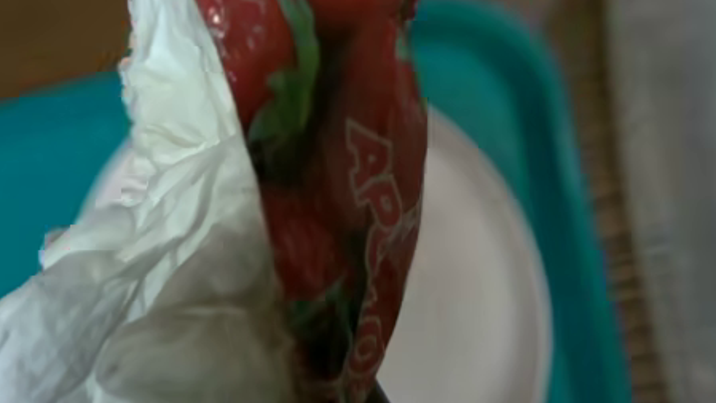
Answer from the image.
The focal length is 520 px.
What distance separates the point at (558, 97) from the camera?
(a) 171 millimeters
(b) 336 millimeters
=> (a) 171 millimeters
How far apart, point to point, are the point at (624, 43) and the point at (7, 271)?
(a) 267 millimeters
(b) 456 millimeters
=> (a) 267 millimeters
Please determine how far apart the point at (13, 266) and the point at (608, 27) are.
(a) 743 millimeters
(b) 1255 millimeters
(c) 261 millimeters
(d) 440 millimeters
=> (c) 261 millimeters
